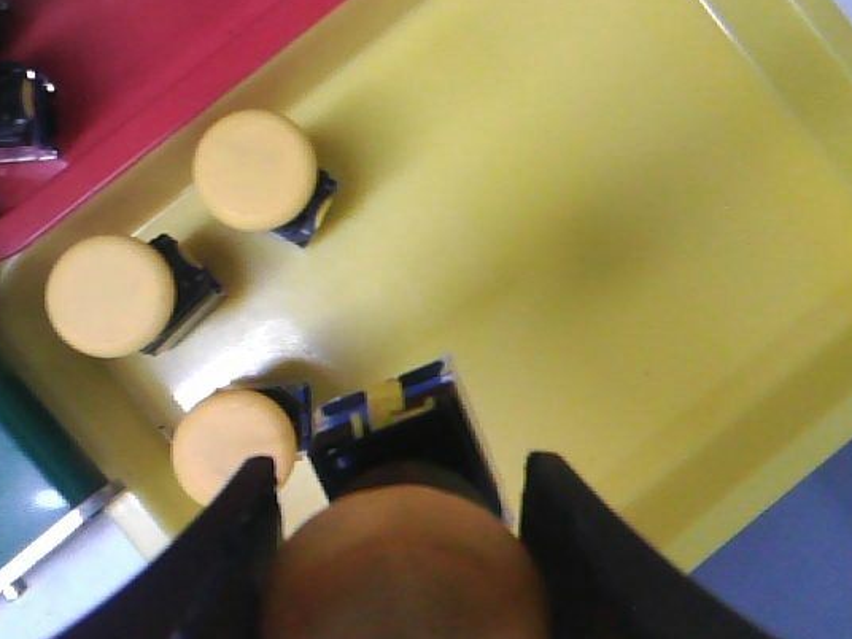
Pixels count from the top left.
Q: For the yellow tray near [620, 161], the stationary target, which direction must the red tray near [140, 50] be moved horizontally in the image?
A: Right.
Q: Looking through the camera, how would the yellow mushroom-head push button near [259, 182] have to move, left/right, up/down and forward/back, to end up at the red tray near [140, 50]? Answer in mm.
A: 62 millimetres to the left, 65 millimetres up, 73 millimetres forward.
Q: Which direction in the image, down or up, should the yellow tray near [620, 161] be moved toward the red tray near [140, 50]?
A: Up.
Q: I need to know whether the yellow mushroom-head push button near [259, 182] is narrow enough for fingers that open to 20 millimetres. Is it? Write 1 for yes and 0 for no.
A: 0
